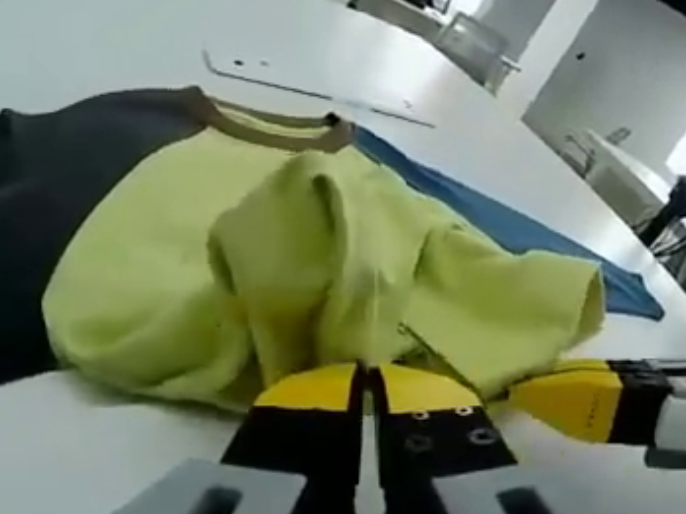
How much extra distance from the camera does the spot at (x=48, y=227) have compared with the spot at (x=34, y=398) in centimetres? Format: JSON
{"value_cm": 3.8}
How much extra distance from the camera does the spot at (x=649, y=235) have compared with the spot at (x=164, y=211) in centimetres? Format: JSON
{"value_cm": 66.8}
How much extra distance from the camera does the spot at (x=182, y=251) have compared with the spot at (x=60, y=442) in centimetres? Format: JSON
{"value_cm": 7.1}
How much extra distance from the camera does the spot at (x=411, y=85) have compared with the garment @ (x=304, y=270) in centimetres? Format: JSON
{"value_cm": 45.3}
